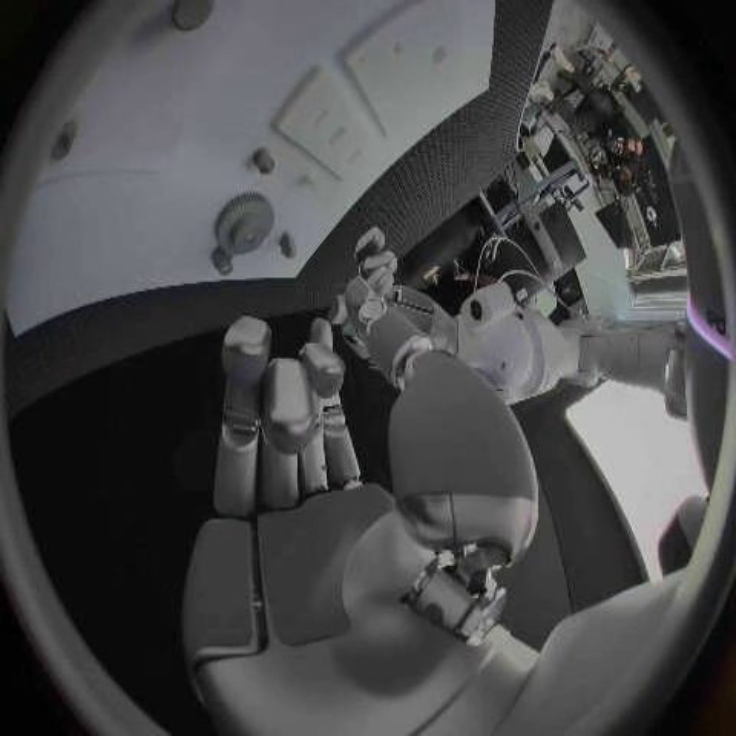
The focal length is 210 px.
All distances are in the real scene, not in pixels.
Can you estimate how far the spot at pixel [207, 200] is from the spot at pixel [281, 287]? 231 mm
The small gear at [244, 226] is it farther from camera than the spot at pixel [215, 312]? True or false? false
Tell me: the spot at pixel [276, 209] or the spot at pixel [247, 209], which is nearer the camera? the spot at pixel [247, 209]
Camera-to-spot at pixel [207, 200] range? 123 mm
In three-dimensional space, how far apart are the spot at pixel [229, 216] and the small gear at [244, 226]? 17 mm
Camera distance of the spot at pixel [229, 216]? 145 mm
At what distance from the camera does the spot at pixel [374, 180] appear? 245 mm
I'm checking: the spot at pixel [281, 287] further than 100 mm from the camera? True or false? true
